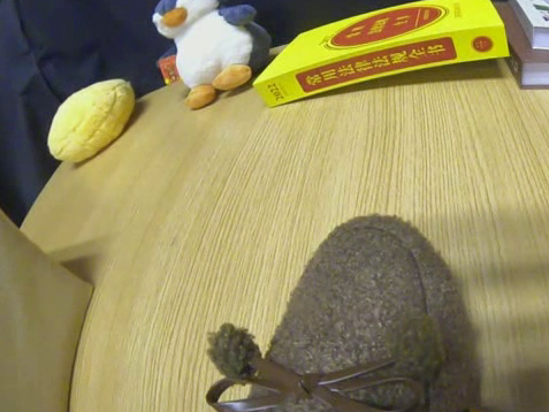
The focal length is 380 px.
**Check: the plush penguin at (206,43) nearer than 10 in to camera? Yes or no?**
No

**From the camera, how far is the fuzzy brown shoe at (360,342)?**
Roughly 12.6 cm

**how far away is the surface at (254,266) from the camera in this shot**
Roughly 26.0 cm

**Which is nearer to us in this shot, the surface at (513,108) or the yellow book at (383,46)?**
The surface at (513,108)

